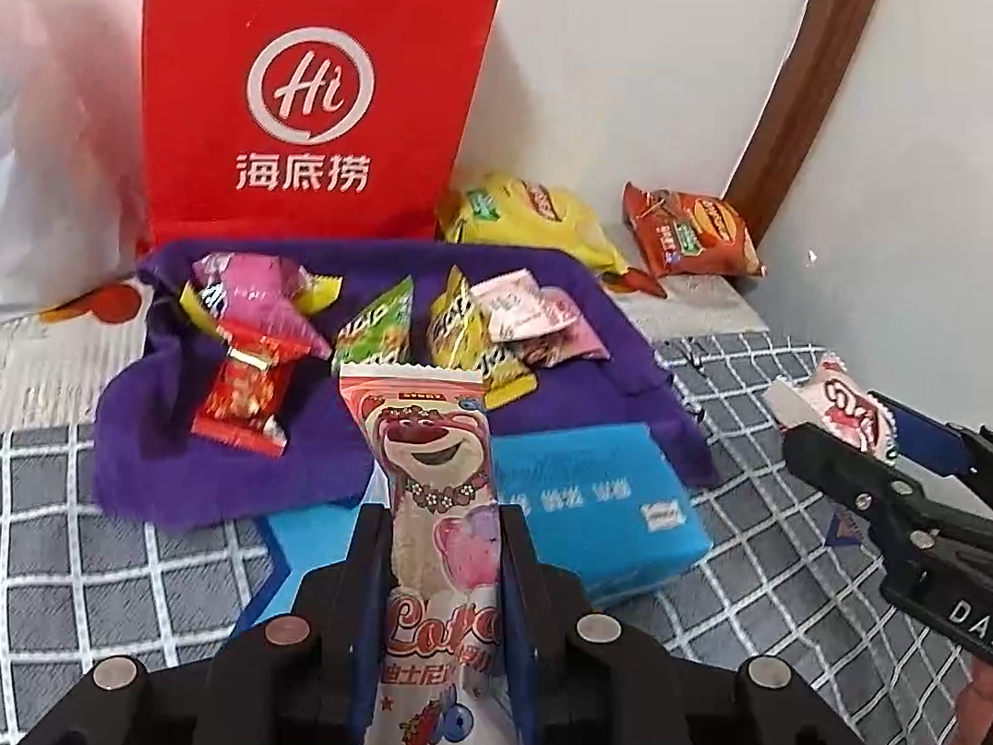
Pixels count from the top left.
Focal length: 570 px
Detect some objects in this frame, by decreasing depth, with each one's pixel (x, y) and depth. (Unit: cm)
- orange snack bag: [675, 232], 57.0 cm
- yellow snack packet: [502, 209], 48.6 cm
- pink snack packet: [578, 339], 38.4 cm
- pink snack packet: [516, 307], 34.9 cm
- yellow snack packet: [458, 332], 34.5 cm
- green snack packet: [378, 333], 32.8 cm
- pink snack packet: [256, 292], 31.0 cm
- red candy packet: [242, 403], 29.4 cm
- blue box: [604, 505], 25.5 cm
- purple cloth: [149, 465], 24.0 cm
- pink snack packet: [831, 399], 15.9 cm

